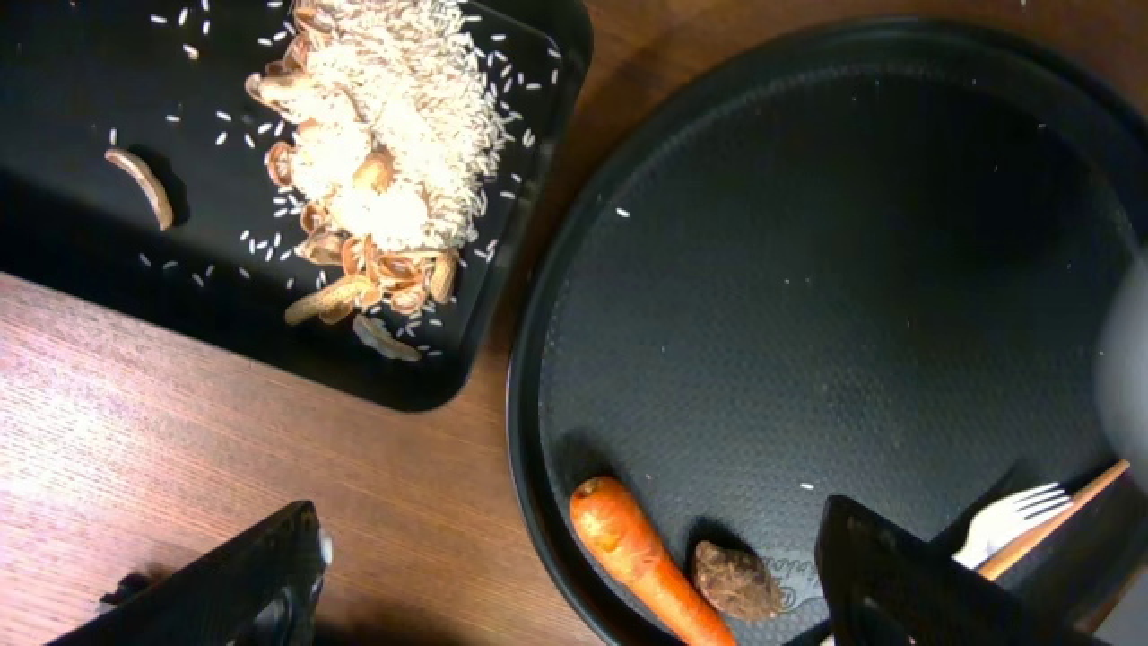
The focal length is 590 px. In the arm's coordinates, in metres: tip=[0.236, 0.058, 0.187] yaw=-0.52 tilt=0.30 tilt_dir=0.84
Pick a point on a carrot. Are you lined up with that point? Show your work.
Carrot: at (619, 539)
Spot straight below the gripper: (549, 330)
Gap right in the picture ≈ 0.033 m
Gap up in the picture ≈ -0.096 m
Picture right, in the arm's axes = (cos(yaw), sin(yaw)) = (cos(-0.52), sin(-0.52)) = (0.868, -0.497)
Picture up, in the arm's axes = (-sin(yaw), cos(yaw)) = (0.497, 0.868)
Move = gap right × picture right + gap up × picture up = 0.033 × (0.868, -0.497) + (-0.096) × (0.497, 0.868) = (-0.019, -0.100) m
New position = tip + move = (0.236, 0.058) + (-0.019, -0.100) = (0.217, -0.042) m
Distance to move = √((-0.019)² + (-0.100)²) = 0.102 m
Lined up (within 0.02 m)? 0.102 ≥ 0.02, so no
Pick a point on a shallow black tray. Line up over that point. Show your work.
Shallow black tray: at (818, 329)
Spot straight below the gripper: (549, 330)
Gap right in the picture ≈ 0.138 m
Gap up in the picture ≈ -0.001 m
Picture right, in the arm's axes = (cos(yaw), sin(yaw)) = (cos(-0.52), sin(-0.52)) = (0.868, -0.497)
Picture up, in the arm's axes = (-sin(yaw), cos(yaw)) = (0.497, 0.868)
Move = gap right × picture right + gap up × picture up = 0.138 × (0.868, -0.497) + (-0.001) × (0.497, 0.868) = (0.119, -0.069) m
New position = tip + move = (0.236, 0.058) + (0.119, -0.069) = (0.355, -0.011) m
Distance to move = √(0.119² + (-0.069)²) = 0.138 m
Already lined up (within 0.02 m)? 0.138 ≥ 0.02, so no
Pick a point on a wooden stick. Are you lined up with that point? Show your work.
Wooden stick: at (1017, 548)
Spot straight below the gripper: (549, 330)
Gap right in the picture ≈ 0.263 m
Gap up in the picture ≈ -0.125 m
Picture right, in the arm's axes = (cos(yaw), sin(yaw)) = (cos(-0.52), sin(-0.52)) = (0.868, -0.497)
Picture up, in the arm's axes = (-sin(yaw), cos(yaw)) = (0.497, 0.868)
Move = gap right × picture right + gap up × picture up = 0.263 × (0.868, -0.497) + (-0.125) × (0.497, 0.868) = (0.166, -0.239) m
New position = tip + move = (0.236, 0.058) + (0.166, -0.239) = (0.402, -0.181) m
Distance to move = √(0.166² + (-0.239)²) = 0.291 m
Lined up (within 0.02 m)? 0.291 ≥ 0.02, so no
